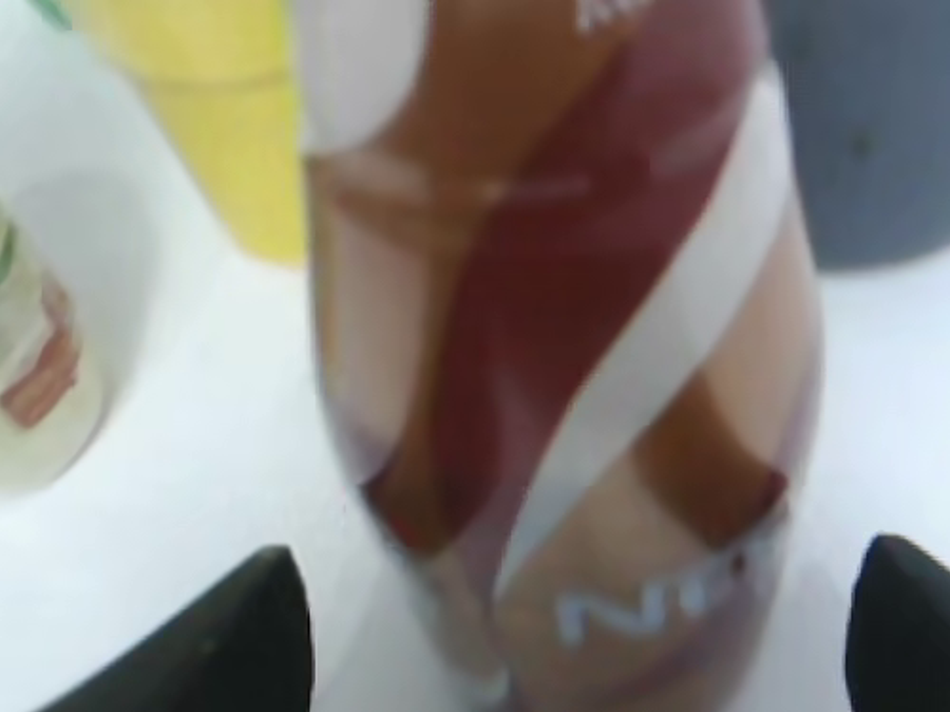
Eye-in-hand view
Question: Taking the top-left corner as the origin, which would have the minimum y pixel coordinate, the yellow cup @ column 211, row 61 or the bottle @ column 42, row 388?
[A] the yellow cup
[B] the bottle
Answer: [A] the yellow cup

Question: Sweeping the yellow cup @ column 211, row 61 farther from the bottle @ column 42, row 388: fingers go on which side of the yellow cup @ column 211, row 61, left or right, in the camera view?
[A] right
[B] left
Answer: [B] left

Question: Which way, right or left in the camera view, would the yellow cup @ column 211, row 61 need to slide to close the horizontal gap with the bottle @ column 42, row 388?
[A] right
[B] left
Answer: [B] left

